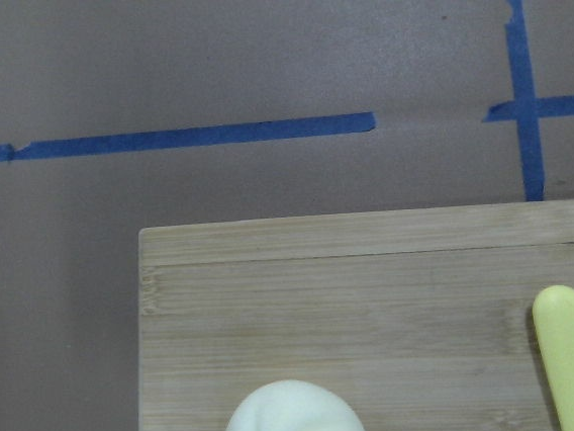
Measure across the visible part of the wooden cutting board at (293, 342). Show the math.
Physical span ≈ 17.5 cm
Endpoints: (139, 342), (536, 342)
Span in the image = 536 − 139 = 397 px
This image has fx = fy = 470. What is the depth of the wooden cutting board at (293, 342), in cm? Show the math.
Distance = focal length × physical span ÷ span in the image = 470 × 17.5 ÷ 397 = 20.7 cm
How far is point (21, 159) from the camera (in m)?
0.255
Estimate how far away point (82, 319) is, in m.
0.240
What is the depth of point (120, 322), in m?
0.237
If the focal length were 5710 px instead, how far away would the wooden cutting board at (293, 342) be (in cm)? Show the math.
Distance = focal length × physical span ÷ span in the image = 5710 × 17.5 ÷ 397 = 251.7 cm
